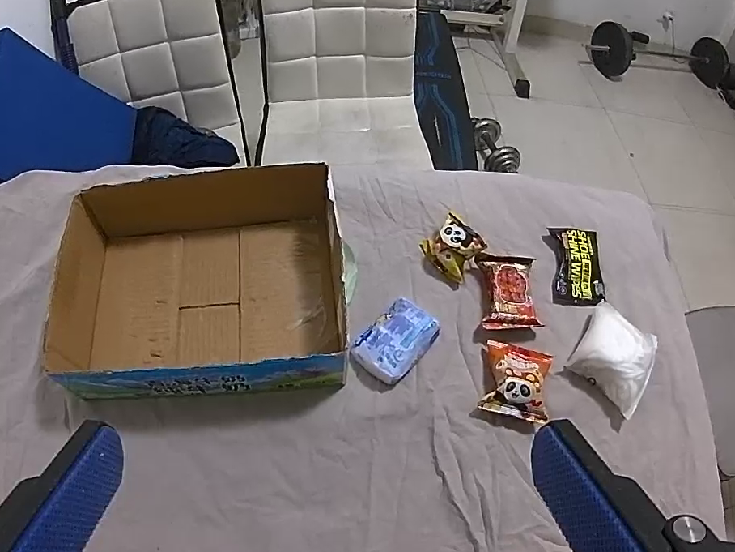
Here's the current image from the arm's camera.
The way the yellow panda pouch near <453, 246> must go, vertically in the frame, to land at the orange panda pouch near <516, 382> is down.
Moving the open cardboard box near <202, 287> over to the red snack pouch near <510, 293> requires a horizontal shift in the frame to the right.
the way the flat black wipes sachet has to move sideways to be horizontally centred in the shot: left.
Which way the open cardboard box near <202, 287> moves to reach the yellow panda pouch near <453, 246>, left or right in the image: right.
